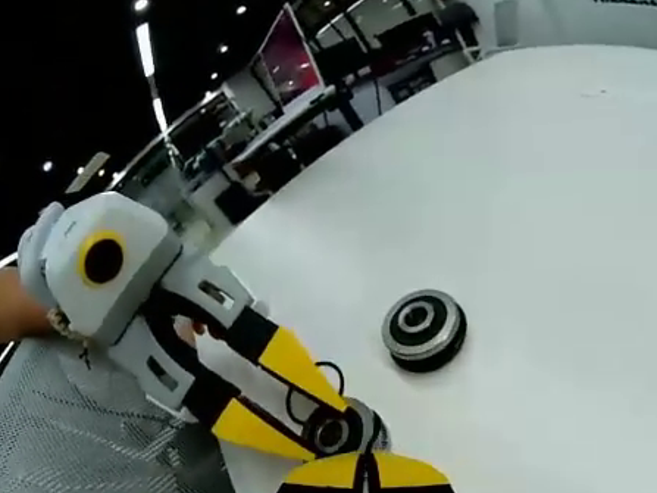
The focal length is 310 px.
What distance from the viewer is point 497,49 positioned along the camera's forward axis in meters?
1.541

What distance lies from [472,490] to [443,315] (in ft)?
0.277

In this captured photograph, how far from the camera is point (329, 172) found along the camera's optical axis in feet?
1.657

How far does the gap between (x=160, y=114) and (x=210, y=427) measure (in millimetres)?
4597

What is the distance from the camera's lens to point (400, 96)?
1.824 meters

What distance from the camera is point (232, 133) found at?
320.2 cm

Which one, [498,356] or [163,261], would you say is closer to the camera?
[498,356]

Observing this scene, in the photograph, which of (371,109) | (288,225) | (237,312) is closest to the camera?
(237,312)

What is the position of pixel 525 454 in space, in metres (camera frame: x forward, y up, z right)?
(0.084, -0.080, 0.077)

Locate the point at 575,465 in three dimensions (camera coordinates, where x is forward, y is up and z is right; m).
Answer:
(0.067, -0.079, 0.092)

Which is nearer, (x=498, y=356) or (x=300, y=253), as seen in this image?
(x=498, y=356)

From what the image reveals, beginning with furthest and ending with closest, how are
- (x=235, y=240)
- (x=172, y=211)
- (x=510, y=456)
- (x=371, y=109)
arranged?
1. (x=172, y=211)
2. (x=371, y=109)
3. (x=235, y=240)
4. (x=510, y=456)

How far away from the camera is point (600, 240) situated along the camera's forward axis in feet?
0.436

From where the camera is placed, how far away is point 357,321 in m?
0.201

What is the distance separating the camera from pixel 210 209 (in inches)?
125.04

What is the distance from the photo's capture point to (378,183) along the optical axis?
0.361 metres

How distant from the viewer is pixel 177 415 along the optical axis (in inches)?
4.96

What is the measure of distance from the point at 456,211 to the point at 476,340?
125mm

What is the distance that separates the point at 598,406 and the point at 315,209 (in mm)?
370

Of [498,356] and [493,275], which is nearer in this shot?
[498,356]

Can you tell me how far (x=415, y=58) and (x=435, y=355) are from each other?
2.221m

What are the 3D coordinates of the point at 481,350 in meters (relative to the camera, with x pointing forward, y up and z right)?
(0.133, -0.050, 0.075)

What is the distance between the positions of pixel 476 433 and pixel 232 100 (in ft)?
15.107
